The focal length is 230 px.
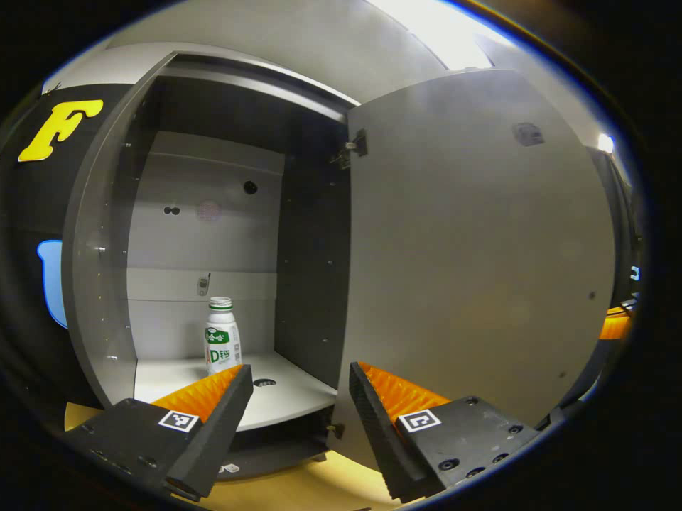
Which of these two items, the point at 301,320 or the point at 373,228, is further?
the point at 301,320

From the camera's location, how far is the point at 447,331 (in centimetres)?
22.4

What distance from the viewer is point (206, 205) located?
439 millimetres

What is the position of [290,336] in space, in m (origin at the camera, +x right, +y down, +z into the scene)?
(-0.110, 0.214, 0.483)

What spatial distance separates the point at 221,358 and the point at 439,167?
444 millimetres

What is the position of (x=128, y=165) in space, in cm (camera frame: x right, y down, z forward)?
(-32.0, -16.7, 21.0)

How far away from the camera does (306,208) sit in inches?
18.25

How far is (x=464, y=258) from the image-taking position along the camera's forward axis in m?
0.218

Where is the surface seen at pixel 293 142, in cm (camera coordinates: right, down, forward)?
(-10.5, -31.5, 48.3)

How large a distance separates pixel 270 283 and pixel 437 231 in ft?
1.387

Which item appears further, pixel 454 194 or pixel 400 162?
pixel 400 162

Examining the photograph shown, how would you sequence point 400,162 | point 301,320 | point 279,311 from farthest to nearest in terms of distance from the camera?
1. point 279,311
2. point 301,320
3. point 400,162

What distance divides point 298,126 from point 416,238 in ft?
1.136

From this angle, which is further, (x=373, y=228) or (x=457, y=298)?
(x=373, y=228)

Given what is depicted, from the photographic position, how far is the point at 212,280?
440 mm

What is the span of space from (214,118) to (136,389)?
62.2 cm

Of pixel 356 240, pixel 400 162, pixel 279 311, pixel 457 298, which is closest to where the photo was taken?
pixel 457 298

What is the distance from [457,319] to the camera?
21.7 cm

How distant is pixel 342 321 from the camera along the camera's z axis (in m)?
0.359

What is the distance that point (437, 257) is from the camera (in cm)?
24.4

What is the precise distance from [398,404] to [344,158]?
397 millimetres

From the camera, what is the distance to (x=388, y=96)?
0.283 meters

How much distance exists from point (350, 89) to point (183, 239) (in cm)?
53.5
